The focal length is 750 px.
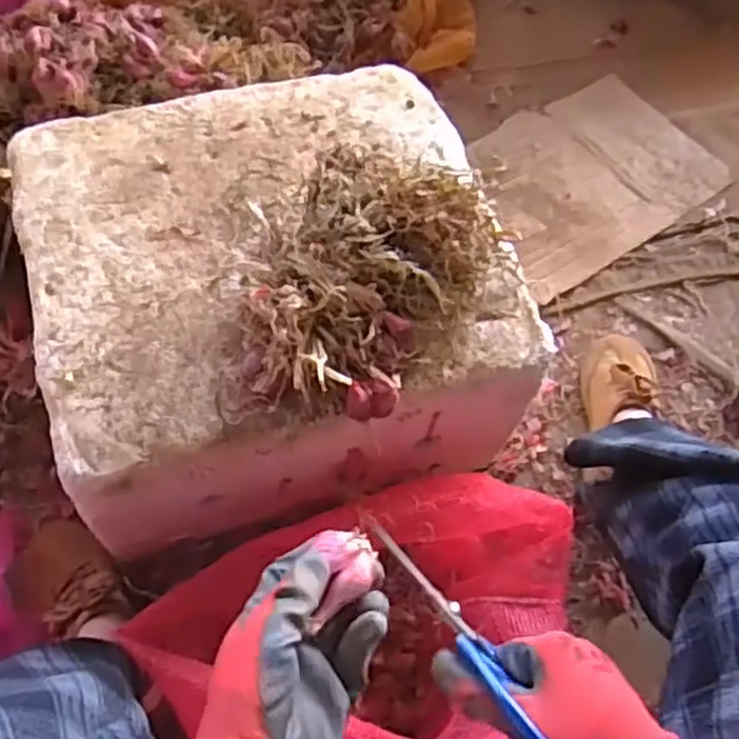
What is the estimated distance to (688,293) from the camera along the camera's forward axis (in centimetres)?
111.0

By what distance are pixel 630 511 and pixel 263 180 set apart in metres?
0.466

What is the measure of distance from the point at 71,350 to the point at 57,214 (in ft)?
0.474

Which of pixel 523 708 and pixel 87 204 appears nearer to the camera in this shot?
pixel 523 708

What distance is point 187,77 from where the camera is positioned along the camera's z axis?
0.931m

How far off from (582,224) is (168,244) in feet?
2.289

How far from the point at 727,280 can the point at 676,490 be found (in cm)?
59.6

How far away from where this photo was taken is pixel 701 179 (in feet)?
3.976

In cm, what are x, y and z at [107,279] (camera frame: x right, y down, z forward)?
(-23.6, -8.1, 66.0)

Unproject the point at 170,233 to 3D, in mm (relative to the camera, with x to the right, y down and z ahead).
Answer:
(-187, -127, 685)

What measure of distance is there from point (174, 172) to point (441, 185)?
0.271 meters

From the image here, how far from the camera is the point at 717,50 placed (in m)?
1.439

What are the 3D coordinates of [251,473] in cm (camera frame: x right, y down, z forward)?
(-11.1, 9.5, 68.6)

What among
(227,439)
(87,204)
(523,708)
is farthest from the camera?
(87,204)

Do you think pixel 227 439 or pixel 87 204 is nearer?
pixel 227 439

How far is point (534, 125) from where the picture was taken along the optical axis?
1.277 meters

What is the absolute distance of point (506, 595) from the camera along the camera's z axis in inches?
26.20

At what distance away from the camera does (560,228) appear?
112.6 centimetres

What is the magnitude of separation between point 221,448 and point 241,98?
37.8 centimetres

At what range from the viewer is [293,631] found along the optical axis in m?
0.393

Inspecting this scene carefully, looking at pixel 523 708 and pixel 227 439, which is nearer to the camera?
pixel 523 708

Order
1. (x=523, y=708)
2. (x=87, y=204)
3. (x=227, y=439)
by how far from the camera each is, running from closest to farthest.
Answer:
(x=523, y=708), (x=227, y=439), (x=87, y=204)

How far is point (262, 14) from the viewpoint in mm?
1173
